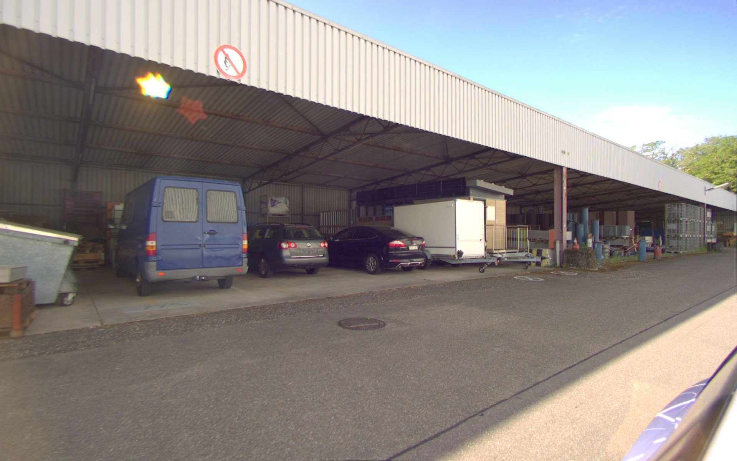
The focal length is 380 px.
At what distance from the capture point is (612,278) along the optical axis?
11.5m

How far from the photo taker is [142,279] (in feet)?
24.3

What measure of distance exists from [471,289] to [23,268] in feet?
27.5

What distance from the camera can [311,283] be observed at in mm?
9563

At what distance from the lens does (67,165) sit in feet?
54.6

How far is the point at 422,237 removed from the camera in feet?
39.3

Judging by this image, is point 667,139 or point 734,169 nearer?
point 734,169

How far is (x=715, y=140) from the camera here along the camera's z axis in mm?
60608

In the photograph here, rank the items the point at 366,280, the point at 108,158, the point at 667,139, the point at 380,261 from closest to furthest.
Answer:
1. the point at 366,280
2. the point at 380,261
3. the point at 108,158
4. the point at 667,139

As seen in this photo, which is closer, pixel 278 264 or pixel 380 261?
pixel 278 264

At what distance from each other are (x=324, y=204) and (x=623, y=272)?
16763mm

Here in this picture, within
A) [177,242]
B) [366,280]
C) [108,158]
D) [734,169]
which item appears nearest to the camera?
[177,242]

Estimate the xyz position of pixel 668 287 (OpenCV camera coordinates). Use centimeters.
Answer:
(789, 152, 987)

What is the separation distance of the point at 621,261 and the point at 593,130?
19.2ft

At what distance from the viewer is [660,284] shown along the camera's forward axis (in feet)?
34.7

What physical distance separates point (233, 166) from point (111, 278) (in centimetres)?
1003

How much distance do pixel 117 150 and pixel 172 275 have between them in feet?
36.4

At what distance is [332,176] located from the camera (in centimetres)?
2276

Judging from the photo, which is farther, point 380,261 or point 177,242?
point 380,261

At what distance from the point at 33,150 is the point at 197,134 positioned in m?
6.87

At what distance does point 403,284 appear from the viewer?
374 inches

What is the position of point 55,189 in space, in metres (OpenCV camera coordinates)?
(-13.25, -1.52, 16.39)

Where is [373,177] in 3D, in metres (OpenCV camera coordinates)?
(0.63, -2.91, 23.67)
